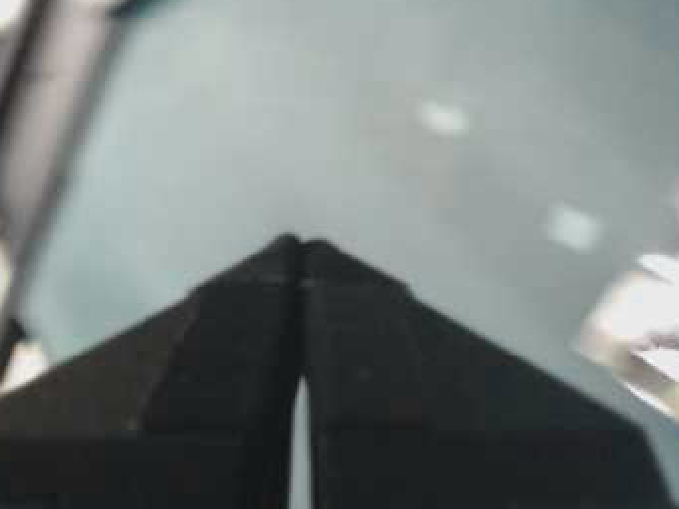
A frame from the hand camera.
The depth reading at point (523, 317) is 42.6 cm.
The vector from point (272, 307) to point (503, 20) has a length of 35.1 cm.
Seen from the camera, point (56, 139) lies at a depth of 77.6 cm.
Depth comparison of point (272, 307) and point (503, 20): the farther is point (503, 20).
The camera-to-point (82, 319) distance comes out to 71.7 cm.
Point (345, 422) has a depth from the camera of 9.8 cm.
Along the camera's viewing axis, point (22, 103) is 83.4 cm out.
